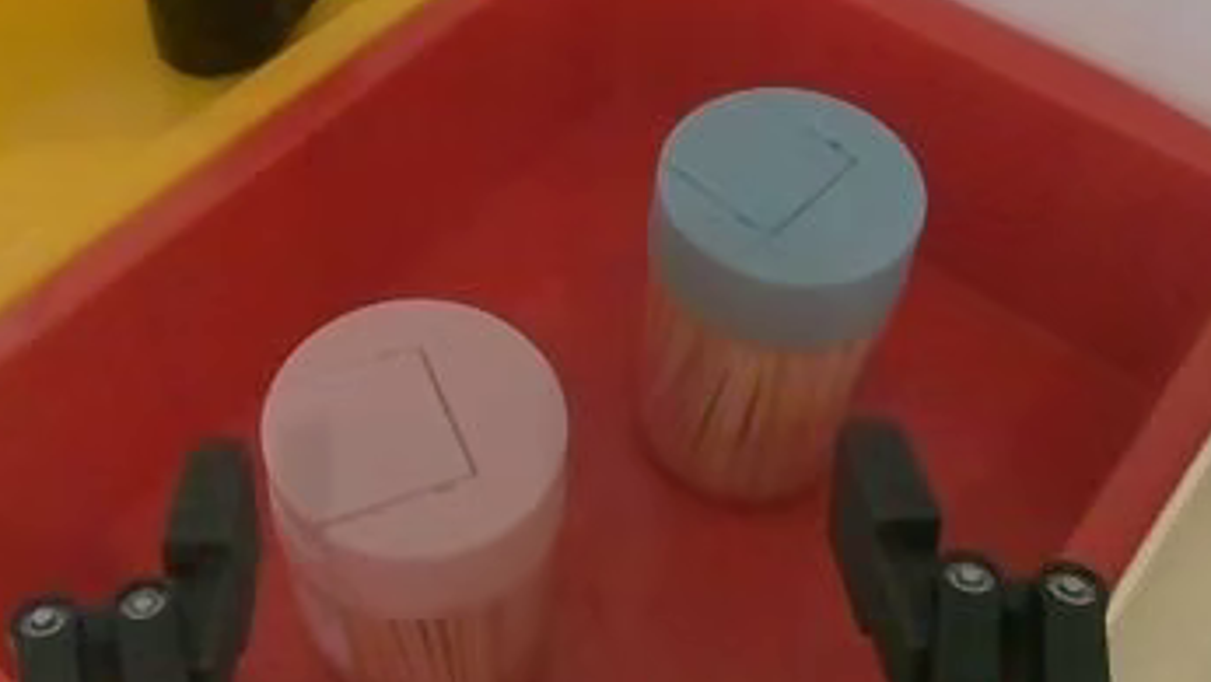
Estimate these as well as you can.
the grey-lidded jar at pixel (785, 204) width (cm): 4.3
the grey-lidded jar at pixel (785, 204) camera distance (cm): 25.4
